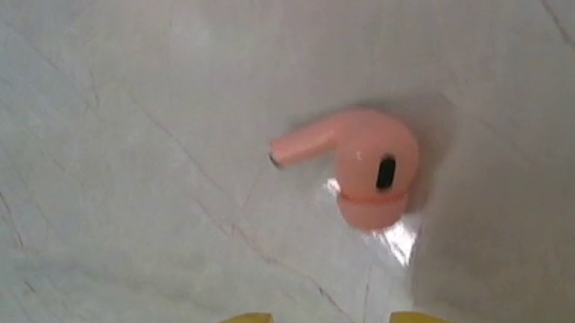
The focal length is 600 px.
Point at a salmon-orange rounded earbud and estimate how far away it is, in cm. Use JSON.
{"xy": [376, 148], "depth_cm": 10.8}
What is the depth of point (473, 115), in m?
0.105
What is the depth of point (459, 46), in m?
0.106
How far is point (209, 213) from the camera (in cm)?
13.9
